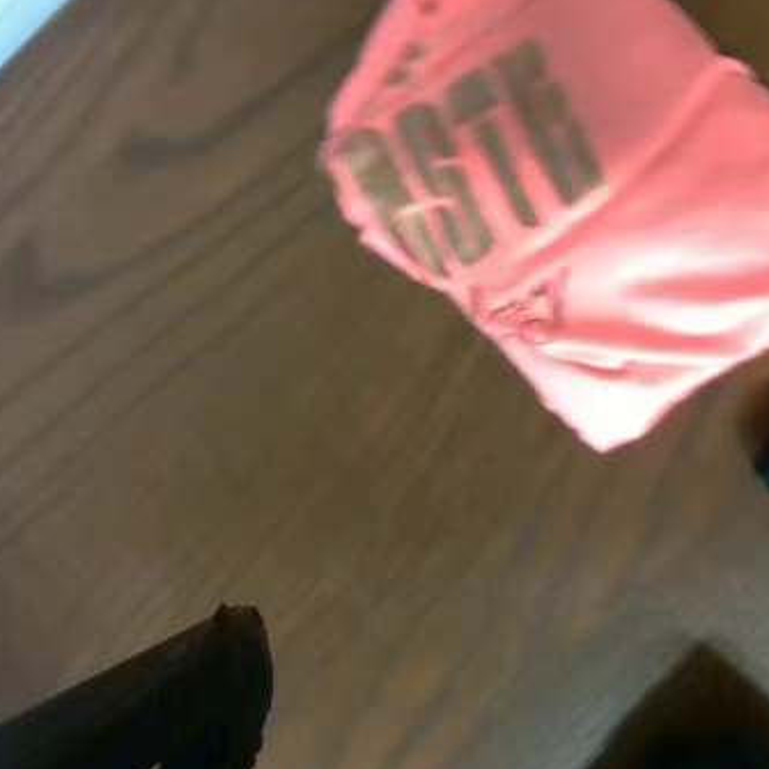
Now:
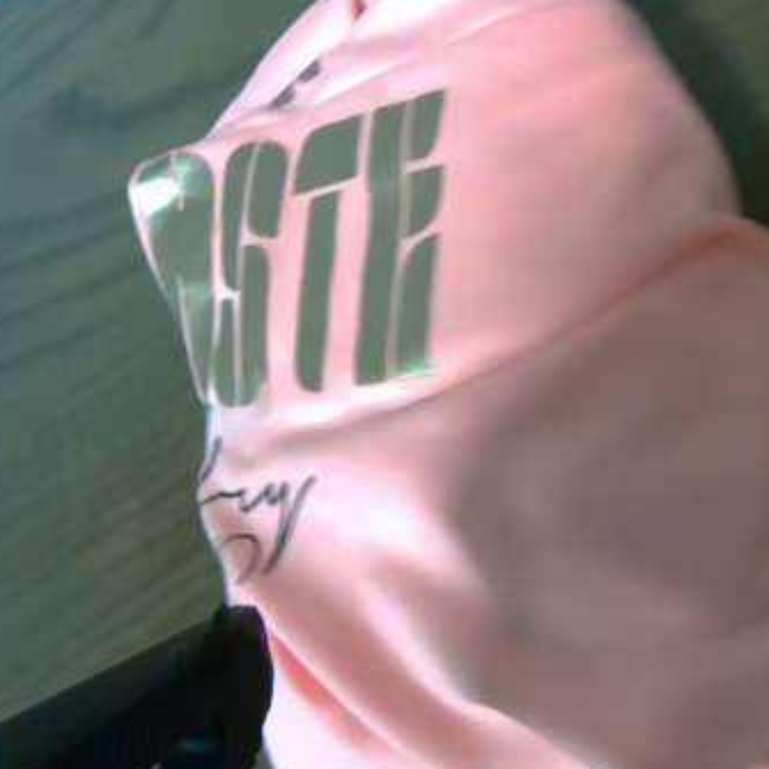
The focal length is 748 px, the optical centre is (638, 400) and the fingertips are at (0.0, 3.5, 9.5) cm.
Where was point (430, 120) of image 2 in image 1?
[535, 55]
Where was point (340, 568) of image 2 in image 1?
[606, 303]
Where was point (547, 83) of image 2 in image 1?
[599, 15]
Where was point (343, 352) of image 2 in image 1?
[546, 197]
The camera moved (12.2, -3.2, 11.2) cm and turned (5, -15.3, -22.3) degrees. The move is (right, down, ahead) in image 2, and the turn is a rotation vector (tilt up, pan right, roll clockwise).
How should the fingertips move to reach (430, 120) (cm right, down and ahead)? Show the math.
Match in image 1: (535, 55)
Lens distortion: small
Corrected for the turn = (535, 55) rotated by (-5, 15.3, 22.3) degrees = (856, 149)
Parallax in x = 856 - 430 = 426 px
Pixels from centre = 856 - 638 = 218 px
Depth = (focal length × move right - pixels from centre × move ahead) / parallax = (748 × 12.2 - 218 × 11.2) / 426 = (9125.6 - 2441.6) / 426 = 6684 / 426 = 15.7 cm
Right of the camera = (x - centre x) × depth / focal length = (430 - 638) × 15.7 / 748 = -4.4 cm
Down from the camera = (y - centre y) × depth / focal length = (120 - 400) × 15.7 / 748 = -5.9 cm
Offset = (right, down, depth) - fingertips = (-4.4, -5.9, 15.7) - (0.0, 3.5, 9.5) = (-4.4, -9.4, 6.2) cm
Is that point where the fingertips would close? no
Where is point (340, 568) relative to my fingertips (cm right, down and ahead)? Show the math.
Match in image 1: (606, 303)
Lens distortion: small
Corrected for the turn = (606, 303) rotated by (-5, 15.3, 22.3) degrees = (831, 400)
Parallax in x = 831 - 340 = 491 px
Pixels from centre = 831 - 638 = 193 px
Depth = (focal length × move right - pixels from centre × move ahead) / parallax = (748 × 12.2 - 193 × 11.2) / 491 = (9125.6 - 2161.6) / 491 = 6964 / 491 = 14.2 cm
Right of the camera = (x - centre x) × depth / focal length = (340 - 638) × 14.2 / 748 = -5.7 cm
Down from the camera = (y - centre y) × depth / focal length = (568 - 400) × 14.2 / 748 = 3.2 cm
Offset = (right, down, depth) - fingertips = (-5.7, 3.2, 14.2) - (0.0, 3.5, 9.5) = (-5.7, -0.3, 4.7) cm
Is that point where the fingertips would close? no
